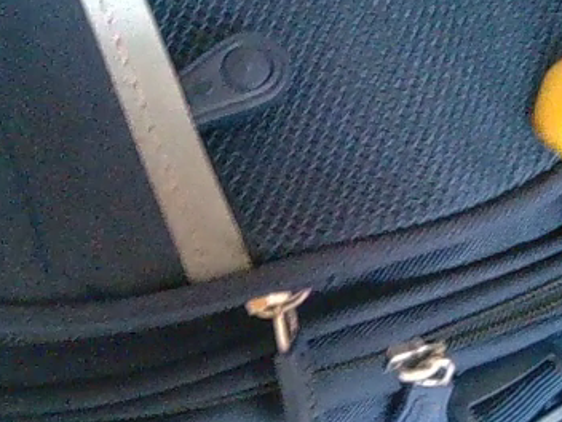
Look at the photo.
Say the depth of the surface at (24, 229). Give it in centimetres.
It's about 11.1 cm away.
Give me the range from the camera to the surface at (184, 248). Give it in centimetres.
Maybe 11.0 cm.
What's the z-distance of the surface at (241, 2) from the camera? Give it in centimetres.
Somewhere near 11.0 cm.
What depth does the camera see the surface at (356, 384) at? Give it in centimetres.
Roughly 12.7 cm.
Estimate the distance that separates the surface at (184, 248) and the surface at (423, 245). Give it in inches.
Roughly 1.7 in in a straight line.
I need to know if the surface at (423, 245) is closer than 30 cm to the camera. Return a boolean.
True
